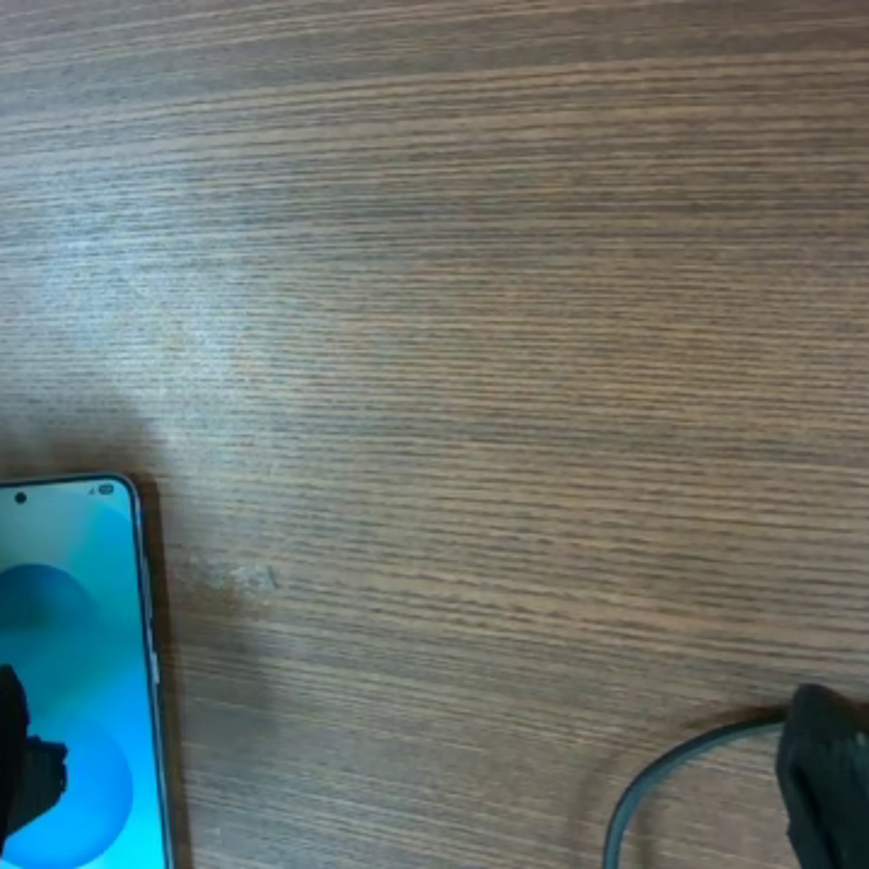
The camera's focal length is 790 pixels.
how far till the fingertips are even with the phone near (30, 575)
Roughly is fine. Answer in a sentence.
Moving straight along its axis, the tool tip reaches the level of the phone near (30, 575) after 12 cm.
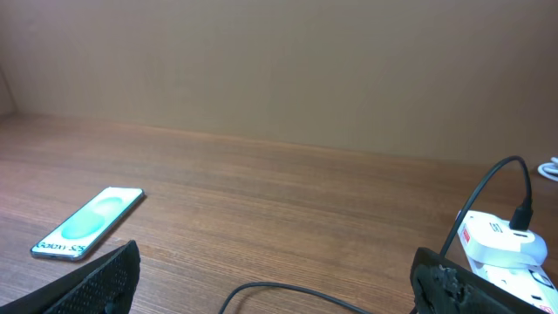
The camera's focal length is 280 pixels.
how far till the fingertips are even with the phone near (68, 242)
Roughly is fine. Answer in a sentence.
Moving straight along its axis, the tool tip reaches the level of the phone near (68, 242) after 19 cm.
